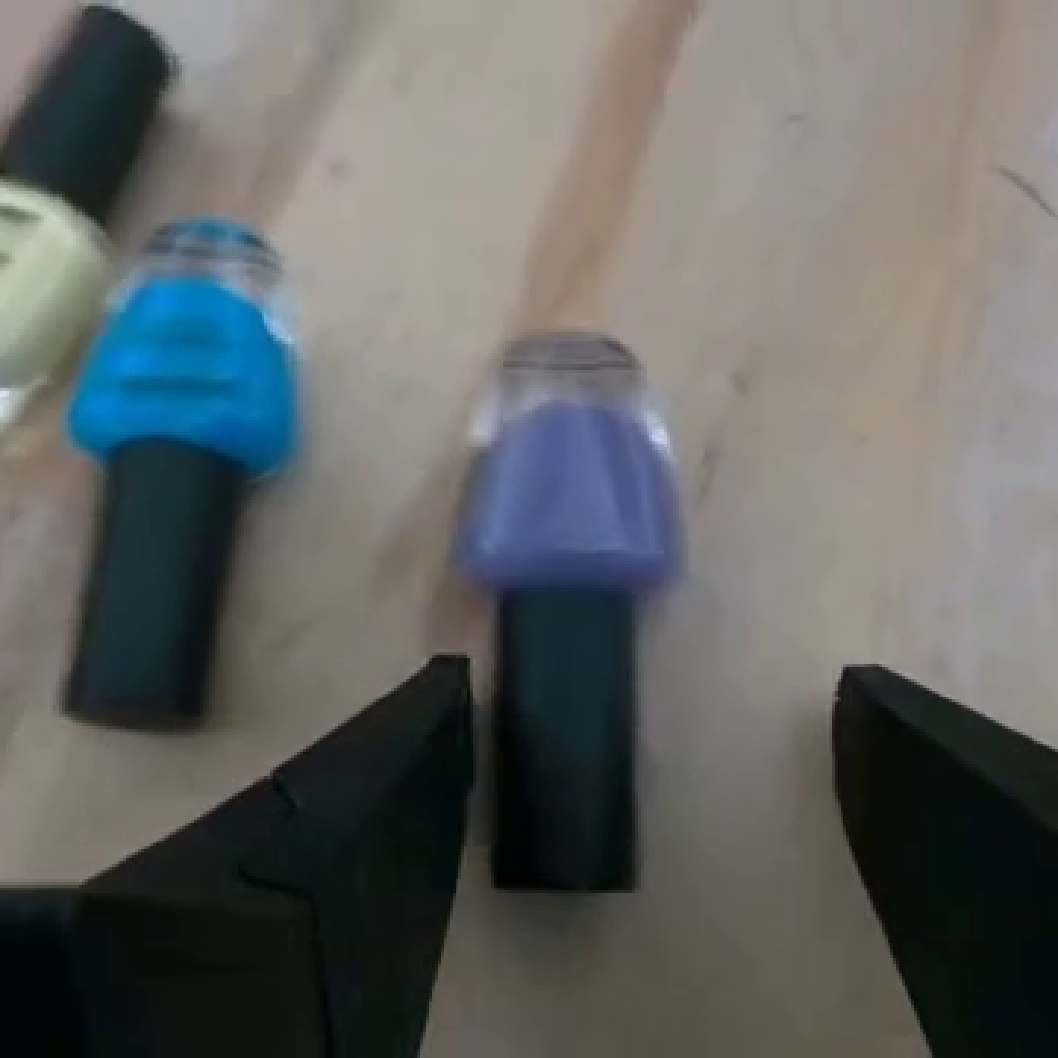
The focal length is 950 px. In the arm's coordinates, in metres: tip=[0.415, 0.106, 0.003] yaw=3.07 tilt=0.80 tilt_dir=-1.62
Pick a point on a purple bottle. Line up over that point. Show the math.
Purple bottle: at (571, 559)
Spot straight below the gripper: (644, 698)
Offset right in the image ≈ -0.009 m
Offset up in the image ≈ 0.010 m
Image right, in the arm's axes = (cos(yaw), sin(yaw)) = (cos(3.07), sin(3.07)) = (-0.997, 0.072)
Image up, in the arm's axes = (-sin(yaw), cos(yaw)) = (-0.072, -0.997)
Move = offset right × image right + offset up × image up = -0.009 × (-0.997, 0.072) + 0.010 × (-0.072, -0.997) = (0.008, -0.011) m
Target = tip + move = (0.415, 0.106) + (0.008, -0.011) = (0.423, 0.095) m
Length of the move = √(0.008² + (-0.011)²) = 0.014 m
Lined up before the move (within 0.02 m)? 0.014 < 0.02, so yes
